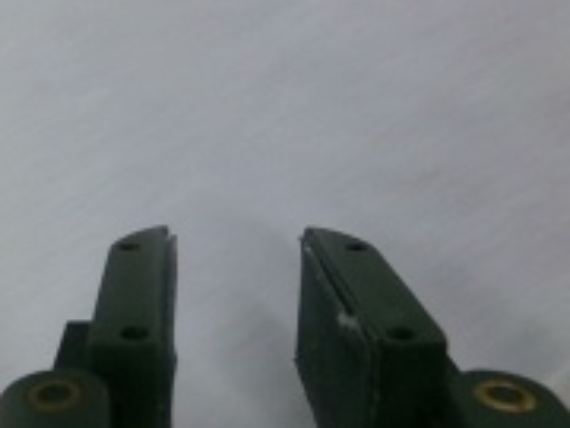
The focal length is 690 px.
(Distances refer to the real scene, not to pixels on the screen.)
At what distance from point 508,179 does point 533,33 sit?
1.61 inches

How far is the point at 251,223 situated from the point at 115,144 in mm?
40

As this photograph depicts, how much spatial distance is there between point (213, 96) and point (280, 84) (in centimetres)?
1.5

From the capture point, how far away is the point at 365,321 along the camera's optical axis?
0.077 meters

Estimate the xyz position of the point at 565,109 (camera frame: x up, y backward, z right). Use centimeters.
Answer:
(2.1, -14.9, 5.5)

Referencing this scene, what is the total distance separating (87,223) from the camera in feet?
0.469

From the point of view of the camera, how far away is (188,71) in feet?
0.537

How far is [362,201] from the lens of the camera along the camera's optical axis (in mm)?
138

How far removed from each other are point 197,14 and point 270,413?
0.327 ft

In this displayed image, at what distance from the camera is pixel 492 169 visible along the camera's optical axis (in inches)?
5.49

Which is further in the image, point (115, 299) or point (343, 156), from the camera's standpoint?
point (343, 156)

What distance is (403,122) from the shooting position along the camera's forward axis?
0.148 metres

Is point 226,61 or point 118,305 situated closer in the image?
point 118,305

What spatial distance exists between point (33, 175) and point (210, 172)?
43 mm

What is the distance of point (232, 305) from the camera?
0.139 meters

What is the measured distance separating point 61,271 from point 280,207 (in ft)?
0.152

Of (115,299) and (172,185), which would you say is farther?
(172,185)

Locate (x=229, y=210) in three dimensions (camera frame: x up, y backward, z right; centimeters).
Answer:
(0.1, -13.9, -1.2)

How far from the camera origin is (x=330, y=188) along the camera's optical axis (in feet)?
0.460

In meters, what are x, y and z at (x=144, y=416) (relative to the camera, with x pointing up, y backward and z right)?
(-0.022, -0.074, -0.016)

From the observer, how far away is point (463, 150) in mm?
143
